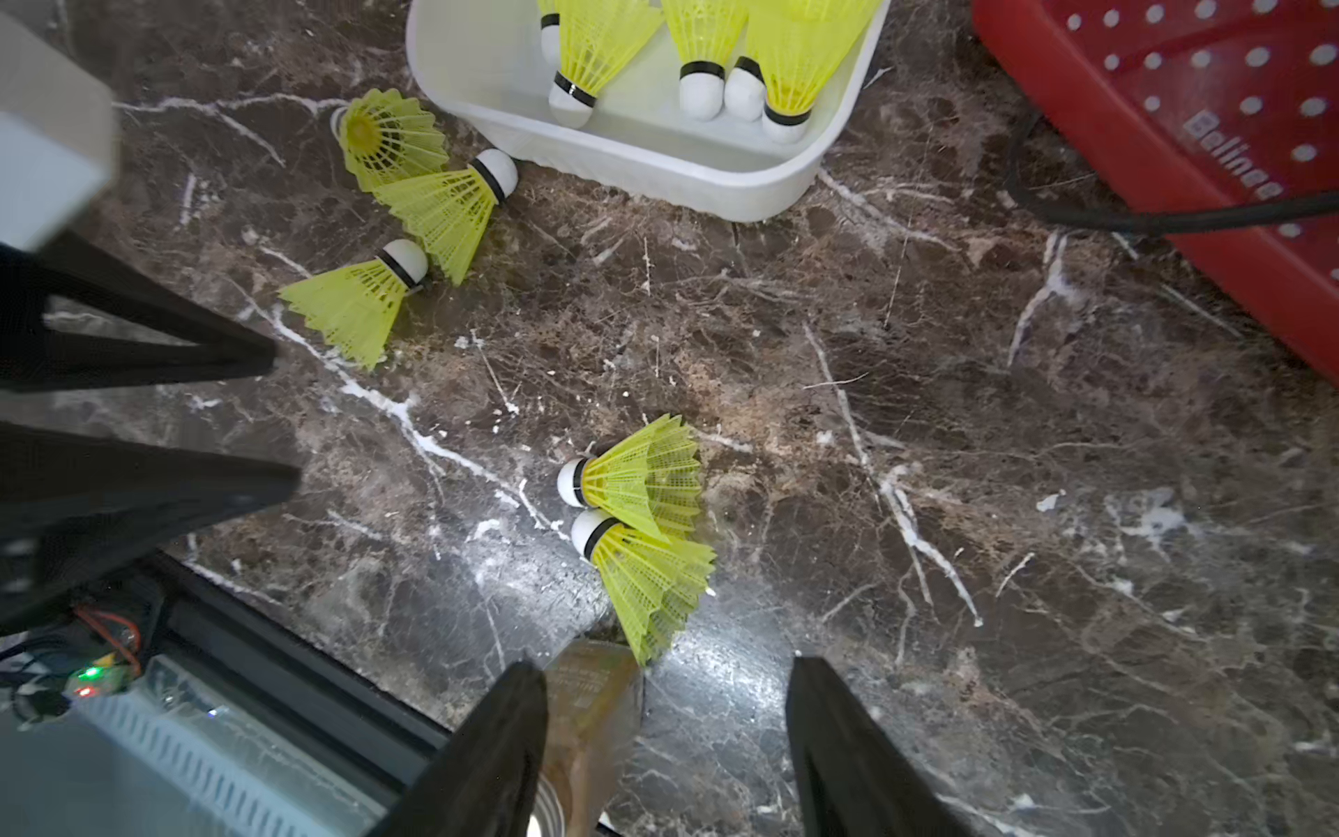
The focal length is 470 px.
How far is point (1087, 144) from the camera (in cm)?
23.1
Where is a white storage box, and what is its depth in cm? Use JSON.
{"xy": [476, 74], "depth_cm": 29.9}
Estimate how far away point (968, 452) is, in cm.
24.9
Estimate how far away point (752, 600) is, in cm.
26.7
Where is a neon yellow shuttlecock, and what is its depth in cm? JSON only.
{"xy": [346, 300], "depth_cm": 28.2}
